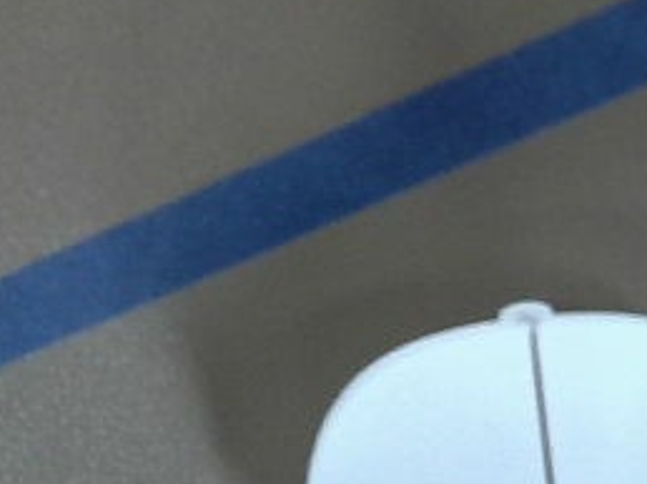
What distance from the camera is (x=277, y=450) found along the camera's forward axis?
156 mm

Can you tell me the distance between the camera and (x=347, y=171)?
5.57 inches

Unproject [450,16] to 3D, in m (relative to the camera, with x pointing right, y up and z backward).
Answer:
(0.015, 0.026, -0.134)

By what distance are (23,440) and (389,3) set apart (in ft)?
0.24

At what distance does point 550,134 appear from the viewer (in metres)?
0.14

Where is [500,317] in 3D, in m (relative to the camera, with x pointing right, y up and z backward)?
(0.022, -0.009, -0.146)

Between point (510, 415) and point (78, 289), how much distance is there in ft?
0.18

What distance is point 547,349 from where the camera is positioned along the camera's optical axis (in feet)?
0.43

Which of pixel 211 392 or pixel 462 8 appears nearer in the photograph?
pixel 462 8

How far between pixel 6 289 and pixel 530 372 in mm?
66

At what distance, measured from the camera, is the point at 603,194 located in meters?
0.14

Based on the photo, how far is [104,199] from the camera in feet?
0.48

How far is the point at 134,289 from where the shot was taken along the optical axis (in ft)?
0.49

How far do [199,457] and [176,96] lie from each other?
0.05m

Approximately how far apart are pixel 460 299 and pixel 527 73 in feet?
0.10

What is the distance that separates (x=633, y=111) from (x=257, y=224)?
4.8 cm

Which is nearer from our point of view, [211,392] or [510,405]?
[510,405]

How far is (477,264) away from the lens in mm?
144

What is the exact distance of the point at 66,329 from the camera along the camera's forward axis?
0.15m

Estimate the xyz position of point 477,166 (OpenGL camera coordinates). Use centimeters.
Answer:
(1.9, 0.9, -14.0)
